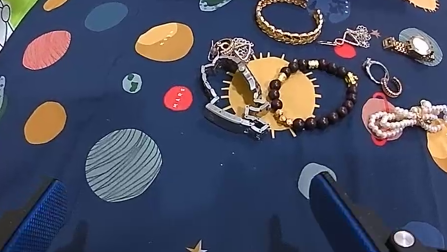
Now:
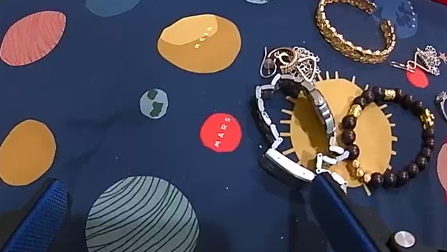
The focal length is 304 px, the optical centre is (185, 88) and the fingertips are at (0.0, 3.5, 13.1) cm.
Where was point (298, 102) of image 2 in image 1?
[235, 75]
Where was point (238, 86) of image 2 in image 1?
[191, 68]
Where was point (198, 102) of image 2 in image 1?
[162, 80]
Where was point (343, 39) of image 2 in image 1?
[275, 28]
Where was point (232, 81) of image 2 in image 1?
[187, 65]
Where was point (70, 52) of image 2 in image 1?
[74, 57]
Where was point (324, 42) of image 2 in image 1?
[260, 33]
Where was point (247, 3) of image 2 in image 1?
[201, 12]
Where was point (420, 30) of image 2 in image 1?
[352, 15]
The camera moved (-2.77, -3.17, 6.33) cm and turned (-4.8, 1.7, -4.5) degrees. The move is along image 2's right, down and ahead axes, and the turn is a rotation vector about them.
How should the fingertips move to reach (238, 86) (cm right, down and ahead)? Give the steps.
Same point in image 1: (191, 68)
Lens distortion: small
Corrected for the turn = (191, 68) rotated by (4.8, -1.7, 4.5) degrees = (185, 42)
Shift in x = 185 - 238 = -53 px
Pixels from centre = 185 - 185 = 0 px
Depth = (focal length · move right - pixels from centre · move ahead) / shift = (304 · (-2.77) - 0 · 6.33) / (-53) = (-842.08 - 0) / (-53) = -842.08 / (-53) = 15.9 cm
Right of the camera = (x - centre x) · depth / focal length = (238 - 185) · 15.9 / 304 = 2.8 cm
Down from the camera = (y - centre y) · depth / focal length = (86 - 88) · 15.9 / 304 = -0.1 cm
From the fingertips = (right, down, depth) - fingertips = (2.8, -0.1, 15.9) - (0.0, 3.5, 13.1) = (2.8, -3.6, 2.8) cm
Would closing now pinch that exact spot? no
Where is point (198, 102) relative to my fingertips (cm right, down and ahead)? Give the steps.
Same point in image 1: (162, 80)
Lens distortion: small
Corrected for the turn = (162, 80) rotated by (4.8, -1.7, 4.5) degrees = (154, 52)
Shift in y = 52 - 102 = -50 px
Pixels from centre = 52 - 88 = -36 px
Depth = (focal length · move down - pixels from centre · move ahead) / shift = (304 · (-3.17) - (-36) · 6.33) / (-50) = (-963.68 - (-227.88)) / (-50) = -735.8 / (-50) = 14.7 cm
Right of the camera = (x - centre x) · depth / focal length = (198 - 185) · 14.7 / 304 = 0.6 cm
Down from the camera = (y - centre y) · depth / focal length = (102 - 88) · 14.7 / 304 = 0.7 cm
From the fingertips = (right, down, depth) - fingertips = (0.6, 0.7, 14.7) - (0.0, 3.5, 13.1) = (0.6, -2.8, 1.6) cm
Would closing now pinch that exact spot? no
